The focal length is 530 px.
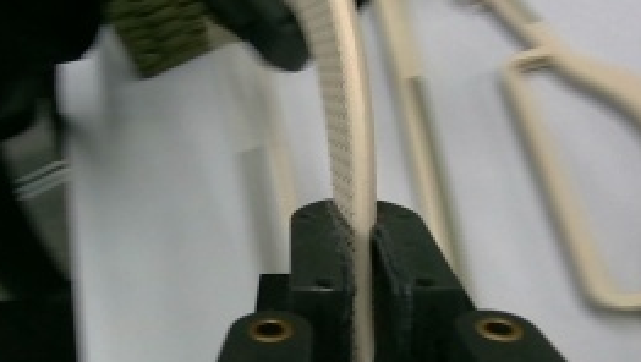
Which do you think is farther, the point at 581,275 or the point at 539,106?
the point at 539,106

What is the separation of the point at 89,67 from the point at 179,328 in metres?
0.27

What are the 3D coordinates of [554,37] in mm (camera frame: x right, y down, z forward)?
(132, -81, 309)

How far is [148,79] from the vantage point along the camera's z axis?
1.258ft

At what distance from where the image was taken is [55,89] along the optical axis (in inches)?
15.89

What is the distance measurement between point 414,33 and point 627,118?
138 millimetres

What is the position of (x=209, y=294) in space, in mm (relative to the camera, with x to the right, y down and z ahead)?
(-53, 54, 247)

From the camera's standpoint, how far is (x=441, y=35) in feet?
1.11

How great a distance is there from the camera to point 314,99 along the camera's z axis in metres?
0.32

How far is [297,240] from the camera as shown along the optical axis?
0.09 m

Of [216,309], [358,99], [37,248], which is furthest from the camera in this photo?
[37,248]

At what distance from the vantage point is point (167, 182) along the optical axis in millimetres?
306

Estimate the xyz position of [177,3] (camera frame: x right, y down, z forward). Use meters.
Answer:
(-0.095, -0.117, 0.357)

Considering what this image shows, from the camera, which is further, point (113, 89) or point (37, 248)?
point (37, 248)

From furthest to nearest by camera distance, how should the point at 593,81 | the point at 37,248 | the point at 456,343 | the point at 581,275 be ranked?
the point at 37,248 > the point at 593,81 > the point at 581,275 > the point at 456,343

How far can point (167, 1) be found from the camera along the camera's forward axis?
0.35 meters

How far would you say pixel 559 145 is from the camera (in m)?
0.26

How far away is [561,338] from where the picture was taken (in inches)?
7.80

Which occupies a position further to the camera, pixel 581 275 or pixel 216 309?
pixel 216 309

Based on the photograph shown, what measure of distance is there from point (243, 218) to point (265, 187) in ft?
0.07

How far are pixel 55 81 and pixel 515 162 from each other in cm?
34.0

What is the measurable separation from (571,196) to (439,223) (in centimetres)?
5.9
